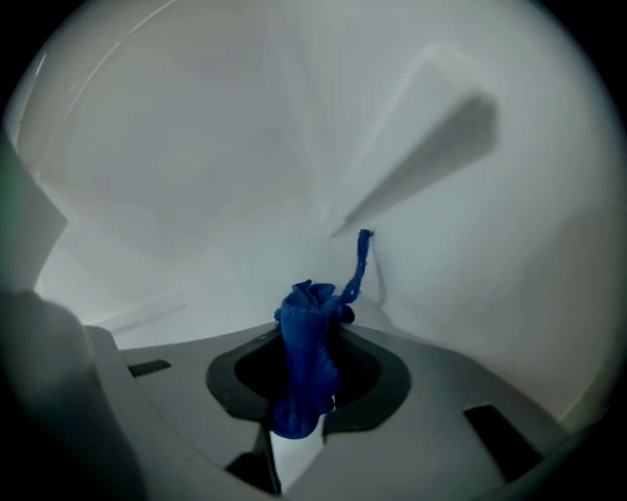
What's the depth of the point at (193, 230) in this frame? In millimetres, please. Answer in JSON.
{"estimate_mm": 148}
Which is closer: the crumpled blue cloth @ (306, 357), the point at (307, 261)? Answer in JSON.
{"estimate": "crumpled blue cloth @ (306, 357)"}
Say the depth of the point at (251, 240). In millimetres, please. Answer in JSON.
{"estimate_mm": 152}
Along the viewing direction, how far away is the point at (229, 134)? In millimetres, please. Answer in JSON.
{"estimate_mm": 138}
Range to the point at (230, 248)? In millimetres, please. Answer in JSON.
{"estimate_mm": 152}
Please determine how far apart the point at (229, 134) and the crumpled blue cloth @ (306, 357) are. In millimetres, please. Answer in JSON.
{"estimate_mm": 232}
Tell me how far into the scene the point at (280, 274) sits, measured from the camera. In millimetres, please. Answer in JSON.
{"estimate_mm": 154}
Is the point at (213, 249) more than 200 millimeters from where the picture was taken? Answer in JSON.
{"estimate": false}
